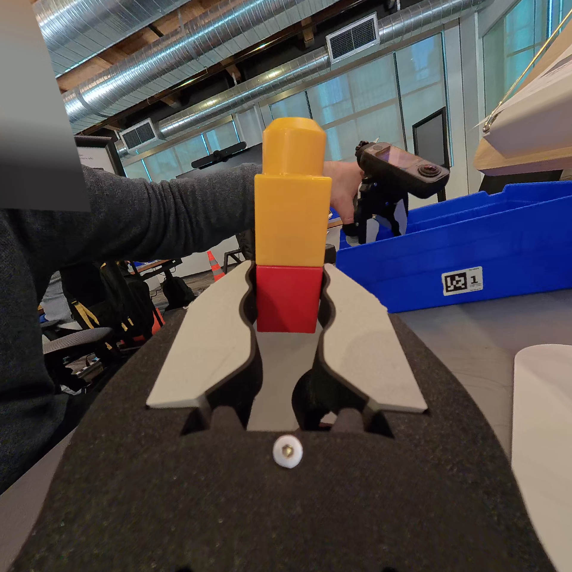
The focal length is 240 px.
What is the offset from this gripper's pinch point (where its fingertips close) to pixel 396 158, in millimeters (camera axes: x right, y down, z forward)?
(141, -153, 166)

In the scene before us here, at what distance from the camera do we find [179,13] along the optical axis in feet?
8.430

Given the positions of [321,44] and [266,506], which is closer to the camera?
[266,506]

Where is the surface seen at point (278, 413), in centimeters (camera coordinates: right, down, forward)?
(-0.7, 11.5, 21.8)

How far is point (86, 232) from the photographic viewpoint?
1.170 feet

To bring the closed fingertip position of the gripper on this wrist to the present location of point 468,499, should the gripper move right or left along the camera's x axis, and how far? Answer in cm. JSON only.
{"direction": "right", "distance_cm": 3.2}

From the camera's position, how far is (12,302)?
269mm

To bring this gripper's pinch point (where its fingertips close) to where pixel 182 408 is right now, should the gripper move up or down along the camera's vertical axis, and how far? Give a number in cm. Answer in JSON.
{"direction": "down", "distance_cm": 4.2}

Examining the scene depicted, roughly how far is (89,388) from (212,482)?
2163mm

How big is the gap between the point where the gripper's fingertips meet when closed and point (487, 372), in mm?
189

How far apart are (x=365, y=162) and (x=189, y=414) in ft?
1.204

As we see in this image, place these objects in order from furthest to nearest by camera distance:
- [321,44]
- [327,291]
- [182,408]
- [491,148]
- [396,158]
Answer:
[321,44] > [396,158] > [491,148] > [327,291] > [182,408]

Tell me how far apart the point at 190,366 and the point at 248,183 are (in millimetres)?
392

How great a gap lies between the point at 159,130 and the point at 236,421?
554.6 centimetres

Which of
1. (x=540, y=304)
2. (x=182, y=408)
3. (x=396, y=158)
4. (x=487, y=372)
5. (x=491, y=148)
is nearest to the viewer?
(x=182, y=408)

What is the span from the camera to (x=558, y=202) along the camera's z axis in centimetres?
22.7

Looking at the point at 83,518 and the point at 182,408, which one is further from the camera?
the point at 182,408

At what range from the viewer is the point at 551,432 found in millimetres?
140

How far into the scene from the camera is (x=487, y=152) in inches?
6.57

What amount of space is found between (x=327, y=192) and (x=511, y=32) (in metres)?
5.819

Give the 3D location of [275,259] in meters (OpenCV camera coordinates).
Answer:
(-0.005, -0.012, 0.109)

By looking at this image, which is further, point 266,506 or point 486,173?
point 486,173

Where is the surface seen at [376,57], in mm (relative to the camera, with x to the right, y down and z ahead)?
(1496, -3786, 3984)

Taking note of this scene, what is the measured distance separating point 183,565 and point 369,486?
0.106ft

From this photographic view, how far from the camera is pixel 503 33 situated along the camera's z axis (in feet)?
11.246

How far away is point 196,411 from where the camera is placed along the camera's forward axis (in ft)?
0.201

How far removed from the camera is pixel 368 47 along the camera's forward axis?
3.365 meters
